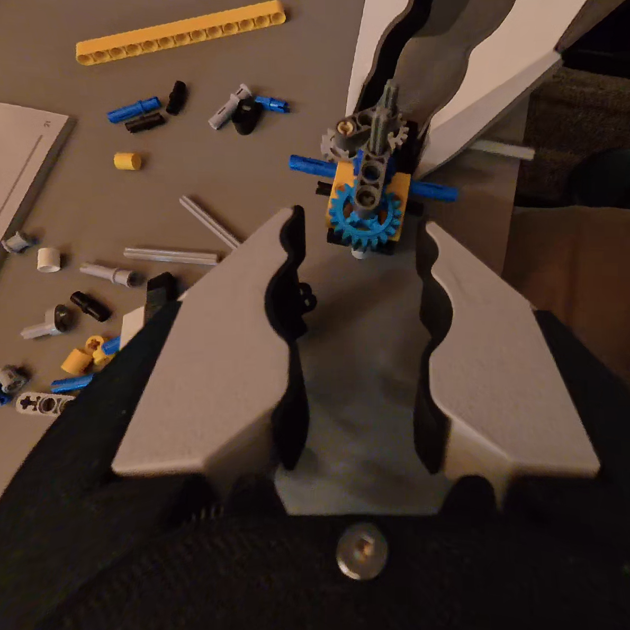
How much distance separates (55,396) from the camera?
17.4 centimetres

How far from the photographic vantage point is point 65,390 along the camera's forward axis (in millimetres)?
176

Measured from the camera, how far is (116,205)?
7.58 inches

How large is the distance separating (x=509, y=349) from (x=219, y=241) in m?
0.132

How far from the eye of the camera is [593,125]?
879mm

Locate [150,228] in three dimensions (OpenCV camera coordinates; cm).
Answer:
(-6.8, -3.8, 18.7)

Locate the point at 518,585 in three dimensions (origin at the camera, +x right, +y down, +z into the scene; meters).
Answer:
(0.023, 0.030, 0.049)

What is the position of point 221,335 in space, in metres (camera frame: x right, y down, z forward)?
(-0.018, 0.003, 0.090)

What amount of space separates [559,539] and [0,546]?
0.070 metres

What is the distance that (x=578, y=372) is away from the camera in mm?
75

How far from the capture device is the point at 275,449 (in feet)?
0.243

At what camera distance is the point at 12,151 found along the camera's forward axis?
0.666 ft

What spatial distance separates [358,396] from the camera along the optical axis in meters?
0.158

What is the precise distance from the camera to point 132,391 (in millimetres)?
81

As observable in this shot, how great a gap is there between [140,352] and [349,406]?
8.7 centimetres
